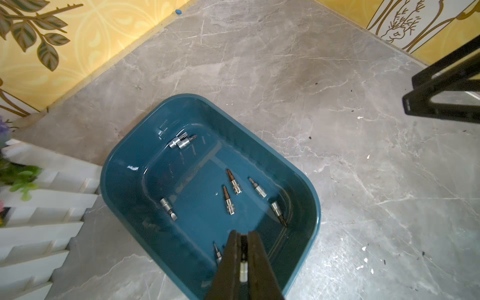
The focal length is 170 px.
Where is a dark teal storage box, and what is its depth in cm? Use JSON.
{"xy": [149, 171], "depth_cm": 25.6}
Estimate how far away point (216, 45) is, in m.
0.35
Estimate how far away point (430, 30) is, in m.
0.35
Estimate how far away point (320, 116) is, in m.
0.30
